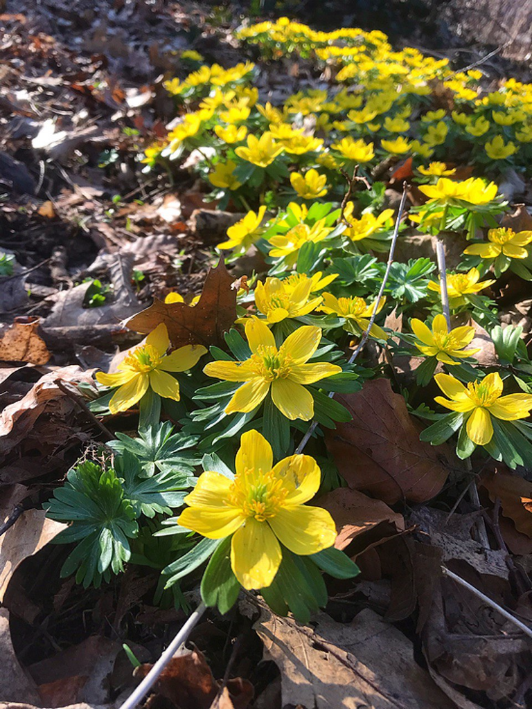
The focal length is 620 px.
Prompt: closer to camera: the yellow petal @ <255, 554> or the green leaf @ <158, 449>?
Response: The nearer one is the yellow petal.

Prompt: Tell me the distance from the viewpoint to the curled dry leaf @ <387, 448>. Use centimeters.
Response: 17.2 centimeters, roughly.

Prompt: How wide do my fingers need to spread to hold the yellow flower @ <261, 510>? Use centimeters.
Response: The yellow flower @ <261, 510>: about 3.3 centimeters.

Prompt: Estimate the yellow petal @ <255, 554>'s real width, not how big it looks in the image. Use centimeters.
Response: It measures about 1.1 centimeters.

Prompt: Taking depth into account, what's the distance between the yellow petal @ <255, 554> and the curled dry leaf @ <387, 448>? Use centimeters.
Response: Looks like 5.6 centimeters.

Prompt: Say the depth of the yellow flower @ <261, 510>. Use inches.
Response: The depth is 5.4 inches.

